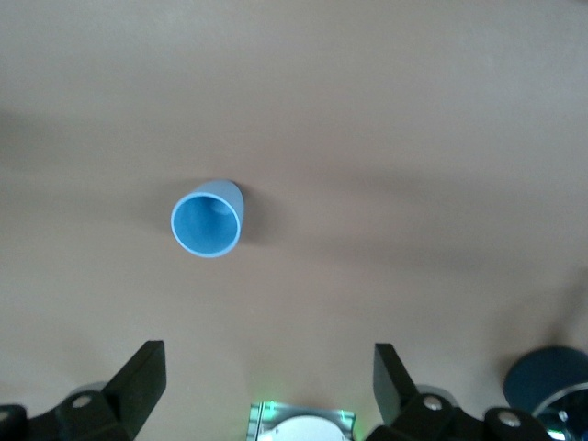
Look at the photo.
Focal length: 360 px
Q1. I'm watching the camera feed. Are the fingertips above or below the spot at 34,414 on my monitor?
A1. above

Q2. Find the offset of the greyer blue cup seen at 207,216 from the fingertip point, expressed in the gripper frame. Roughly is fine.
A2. 11 centimetres left; 3 centimetres up; 33 centimetres forward

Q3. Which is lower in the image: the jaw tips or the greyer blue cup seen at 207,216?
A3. the jaw tips

